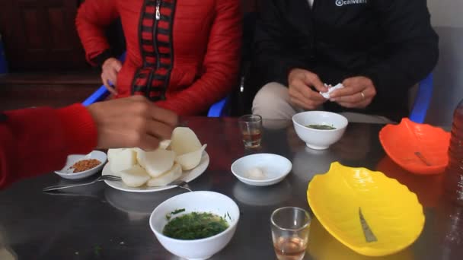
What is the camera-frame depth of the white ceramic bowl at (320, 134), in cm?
112.3
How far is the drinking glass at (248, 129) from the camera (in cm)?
115.3
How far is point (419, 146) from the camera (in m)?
1.101
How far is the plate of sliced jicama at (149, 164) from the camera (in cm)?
95.7
